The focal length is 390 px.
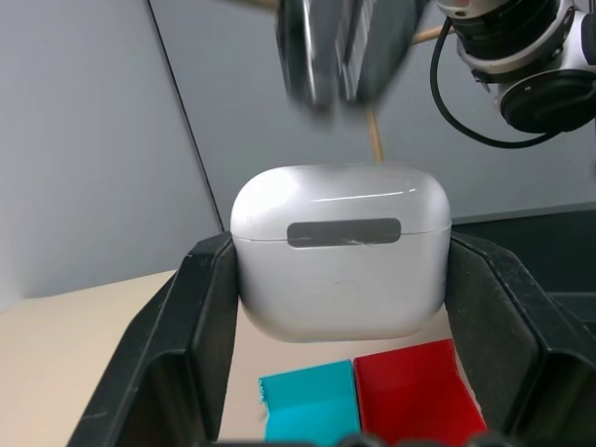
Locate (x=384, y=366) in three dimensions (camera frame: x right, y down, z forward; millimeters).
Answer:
(66, 109, 294)

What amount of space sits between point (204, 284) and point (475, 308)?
0.053 metres

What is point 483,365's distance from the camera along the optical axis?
0.232ft

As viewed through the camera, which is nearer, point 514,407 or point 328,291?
point 514,407

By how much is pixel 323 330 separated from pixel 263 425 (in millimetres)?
249

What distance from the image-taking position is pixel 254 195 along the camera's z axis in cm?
8.5

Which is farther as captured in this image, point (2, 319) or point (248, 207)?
point (2, 319)

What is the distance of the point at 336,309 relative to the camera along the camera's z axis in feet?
0.296

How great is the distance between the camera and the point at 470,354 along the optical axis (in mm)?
76

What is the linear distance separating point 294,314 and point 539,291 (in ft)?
0.164

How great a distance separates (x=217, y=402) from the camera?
71mm

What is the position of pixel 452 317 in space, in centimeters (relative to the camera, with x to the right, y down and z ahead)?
(3.5, 2.1, 8.7)

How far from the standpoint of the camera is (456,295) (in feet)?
0.281

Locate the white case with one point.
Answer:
(340, 248)

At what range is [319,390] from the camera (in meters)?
0.299

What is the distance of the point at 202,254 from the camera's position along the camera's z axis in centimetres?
8.3

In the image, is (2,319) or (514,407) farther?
(2,319)

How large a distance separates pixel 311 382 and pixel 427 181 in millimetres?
250
